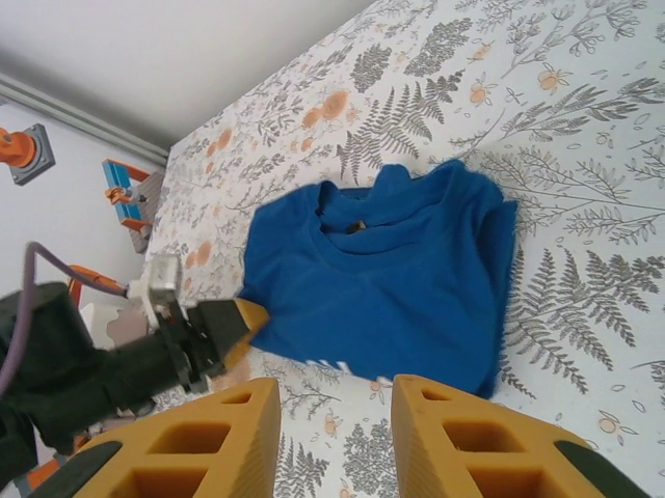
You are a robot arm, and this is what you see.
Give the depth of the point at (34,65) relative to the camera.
74.1 cm
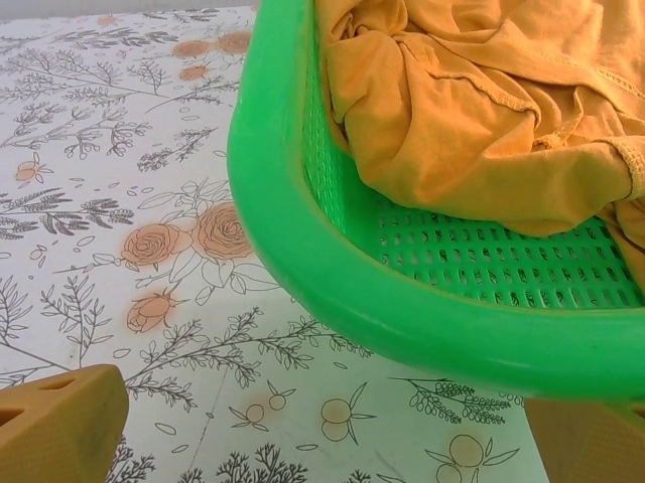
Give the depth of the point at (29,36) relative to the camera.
34.2 cm
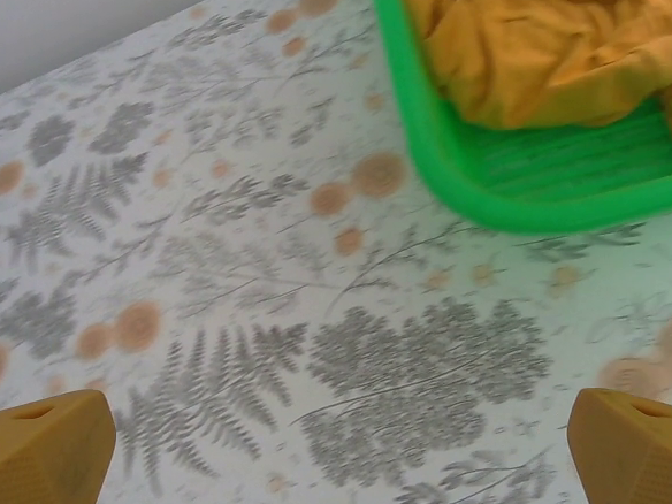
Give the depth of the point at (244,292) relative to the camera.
33.0 cm
